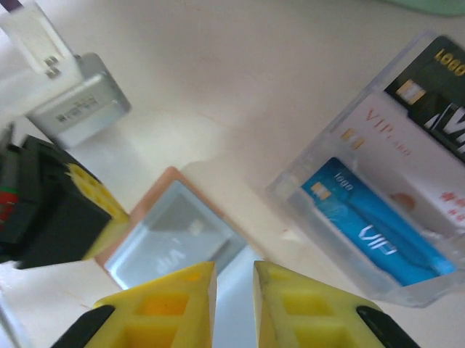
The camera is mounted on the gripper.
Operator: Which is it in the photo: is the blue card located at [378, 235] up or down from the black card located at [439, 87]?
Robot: down
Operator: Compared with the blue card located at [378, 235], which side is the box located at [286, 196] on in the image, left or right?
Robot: left
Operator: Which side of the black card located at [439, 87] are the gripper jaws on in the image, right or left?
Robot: left
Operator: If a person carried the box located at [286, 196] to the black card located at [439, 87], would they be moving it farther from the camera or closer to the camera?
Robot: closer
